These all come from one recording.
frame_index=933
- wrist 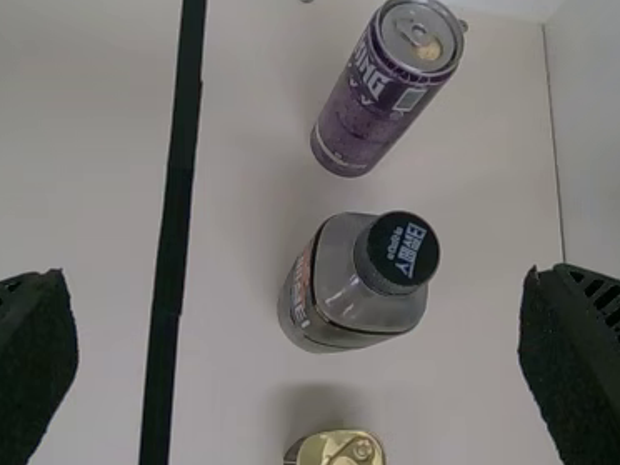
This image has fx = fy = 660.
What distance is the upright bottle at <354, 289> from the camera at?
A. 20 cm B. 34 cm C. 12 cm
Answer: B.
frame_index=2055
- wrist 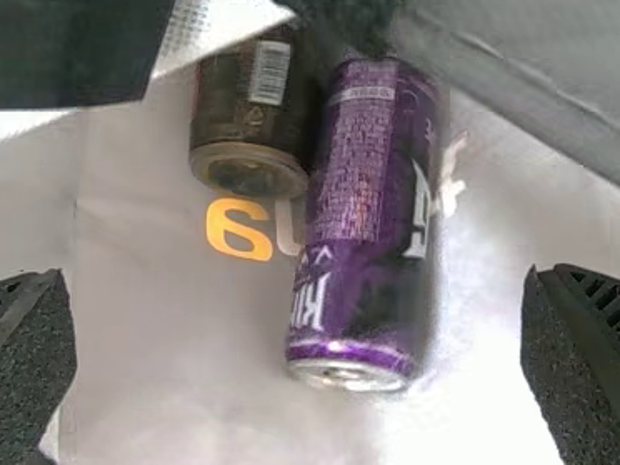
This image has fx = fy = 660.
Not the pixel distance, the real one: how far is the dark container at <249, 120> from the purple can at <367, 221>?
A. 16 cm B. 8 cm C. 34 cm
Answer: B.
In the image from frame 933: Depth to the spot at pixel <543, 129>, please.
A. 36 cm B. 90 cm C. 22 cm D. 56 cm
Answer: D.
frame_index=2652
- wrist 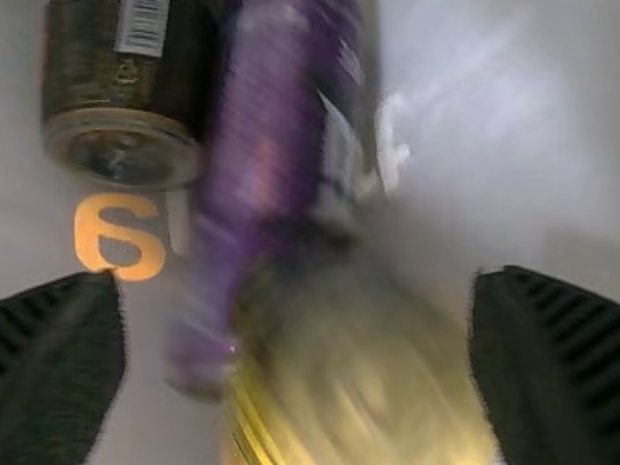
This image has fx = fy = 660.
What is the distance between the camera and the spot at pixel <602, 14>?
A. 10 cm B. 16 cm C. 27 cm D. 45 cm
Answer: C.
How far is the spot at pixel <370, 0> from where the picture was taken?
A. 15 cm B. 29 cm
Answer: B.
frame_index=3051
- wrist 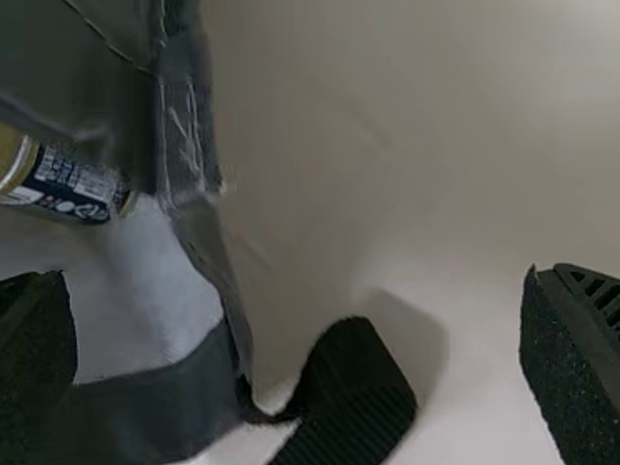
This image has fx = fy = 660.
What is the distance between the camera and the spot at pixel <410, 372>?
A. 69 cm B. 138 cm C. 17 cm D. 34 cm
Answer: C.
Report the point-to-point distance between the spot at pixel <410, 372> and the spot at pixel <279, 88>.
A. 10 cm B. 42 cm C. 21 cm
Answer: A.
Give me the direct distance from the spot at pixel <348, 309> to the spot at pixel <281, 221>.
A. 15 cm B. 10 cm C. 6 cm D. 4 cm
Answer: D.
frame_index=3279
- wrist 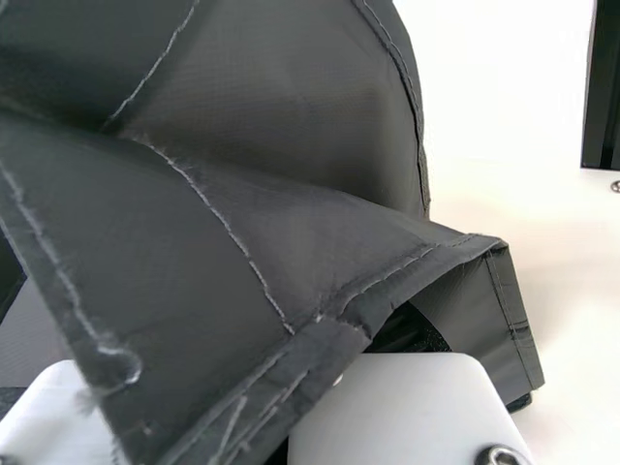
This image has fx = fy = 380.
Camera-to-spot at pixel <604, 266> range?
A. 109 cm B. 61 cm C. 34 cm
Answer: C.
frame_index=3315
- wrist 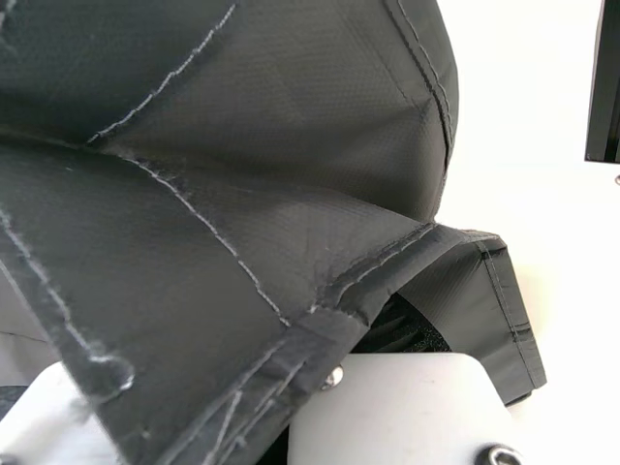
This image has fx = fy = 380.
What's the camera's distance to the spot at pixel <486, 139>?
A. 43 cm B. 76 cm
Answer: A.
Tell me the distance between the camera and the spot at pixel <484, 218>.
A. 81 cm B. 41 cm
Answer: B.
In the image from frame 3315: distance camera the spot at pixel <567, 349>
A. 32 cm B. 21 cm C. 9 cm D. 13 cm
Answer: A.
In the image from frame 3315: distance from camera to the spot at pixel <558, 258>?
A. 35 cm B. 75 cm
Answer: A.
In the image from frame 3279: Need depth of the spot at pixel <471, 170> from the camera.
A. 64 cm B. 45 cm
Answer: B.
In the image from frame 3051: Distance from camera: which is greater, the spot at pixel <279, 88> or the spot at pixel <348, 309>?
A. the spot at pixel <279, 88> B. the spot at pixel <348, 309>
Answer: A.
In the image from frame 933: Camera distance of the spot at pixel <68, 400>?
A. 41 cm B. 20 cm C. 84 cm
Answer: A.
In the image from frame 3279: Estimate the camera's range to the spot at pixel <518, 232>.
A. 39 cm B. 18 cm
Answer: A.
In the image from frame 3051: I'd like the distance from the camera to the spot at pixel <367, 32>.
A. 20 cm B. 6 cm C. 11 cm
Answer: A.
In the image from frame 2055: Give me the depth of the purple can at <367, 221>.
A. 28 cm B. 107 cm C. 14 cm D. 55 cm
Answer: A.
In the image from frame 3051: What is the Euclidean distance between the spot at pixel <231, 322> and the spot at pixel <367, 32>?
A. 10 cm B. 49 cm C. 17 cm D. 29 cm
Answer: A.
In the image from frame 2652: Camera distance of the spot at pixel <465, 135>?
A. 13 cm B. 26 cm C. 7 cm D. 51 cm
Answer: B.
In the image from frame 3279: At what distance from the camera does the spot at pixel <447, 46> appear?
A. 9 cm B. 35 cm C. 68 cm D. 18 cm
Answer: B.
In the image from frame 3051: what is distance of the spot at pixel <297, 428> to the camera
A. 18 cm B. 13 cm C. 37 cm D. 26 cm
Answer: A.
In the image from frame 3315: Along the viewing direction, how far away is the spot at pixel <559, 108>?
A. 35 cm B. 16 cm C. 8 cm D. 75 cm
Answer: A.
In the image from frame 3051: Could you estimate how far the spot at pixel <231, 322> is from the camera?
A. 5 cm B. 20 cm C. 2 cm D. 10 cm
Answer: B.
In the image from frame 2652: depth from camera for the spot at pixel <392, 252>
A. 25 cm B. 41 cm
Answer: A.
